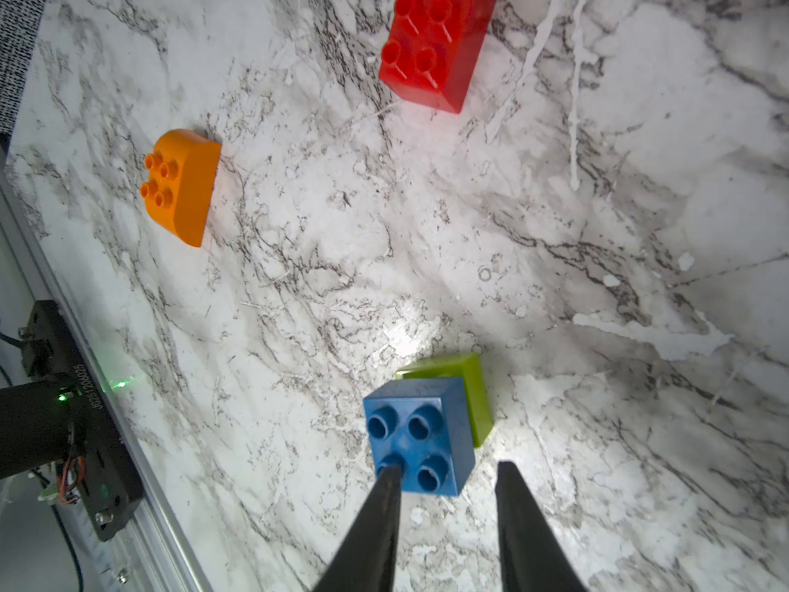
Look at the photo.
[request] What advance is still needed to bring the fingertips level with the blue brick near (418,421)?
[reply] 0.021 meters
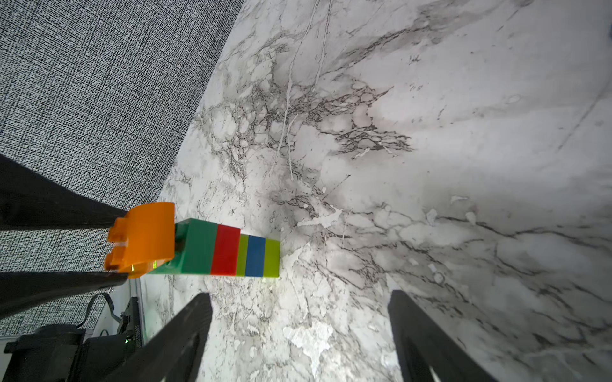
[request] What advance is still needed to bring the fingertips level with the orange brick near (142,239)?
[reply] 0.030 meters
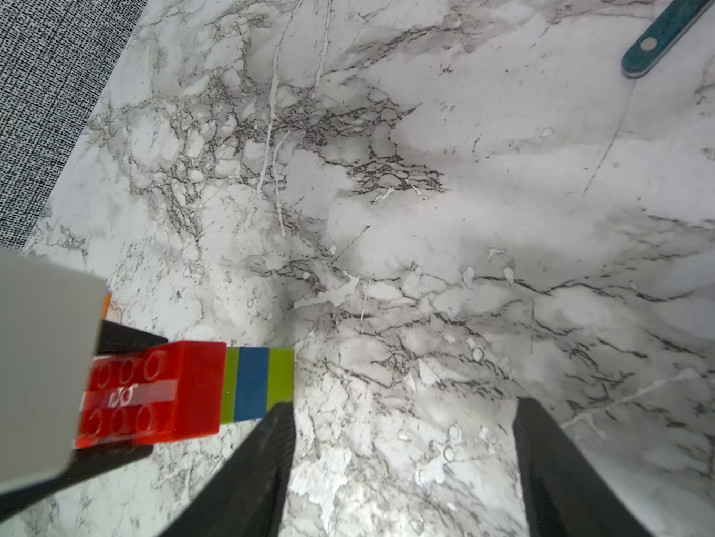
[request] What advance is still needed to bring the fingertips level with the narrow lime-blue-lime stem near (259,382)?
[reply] 0.064 meters
